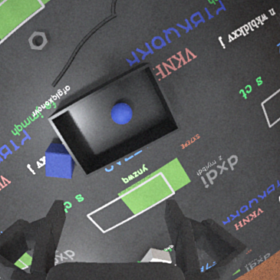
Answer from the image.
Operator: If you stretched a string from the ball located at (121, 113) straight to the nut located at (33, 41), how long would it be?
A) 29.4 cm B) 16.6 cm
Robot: B)
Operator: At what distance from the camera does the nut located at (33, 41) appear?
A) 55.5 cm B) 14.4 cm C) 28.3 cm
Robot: C)
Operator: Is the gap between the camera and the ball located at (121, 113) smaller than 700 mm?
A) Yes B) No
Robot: A)
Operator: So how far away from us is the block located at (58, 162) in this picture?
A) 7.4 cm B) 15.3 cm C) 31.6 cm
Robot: C)
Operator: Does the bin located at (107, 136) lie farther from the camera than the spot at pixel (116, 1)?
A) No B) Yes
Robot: B)
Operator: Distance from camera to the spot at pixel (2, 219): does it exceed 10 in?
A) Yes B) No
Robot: A)
